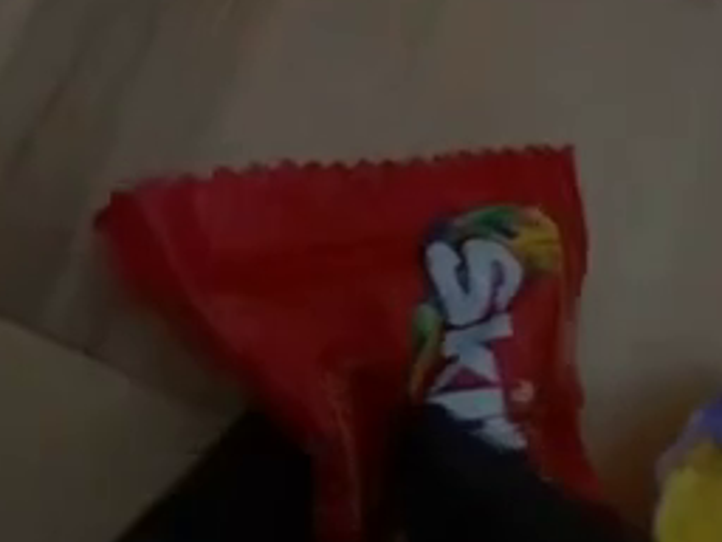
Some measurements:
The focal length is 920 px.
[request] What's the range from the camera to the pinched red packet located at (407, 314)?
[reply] 4.0 in.
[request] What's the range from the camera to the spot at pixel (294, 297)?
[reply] 3.9 in.
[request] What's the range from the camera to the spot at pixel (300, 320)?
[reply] 3.9 in.
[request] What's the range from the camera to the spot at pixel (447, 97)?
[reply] 5.0 in.
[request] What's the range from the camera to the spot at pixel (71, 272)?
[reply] 4.1 in.
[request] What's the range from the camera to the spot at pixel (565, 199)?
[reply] 4.7 in.
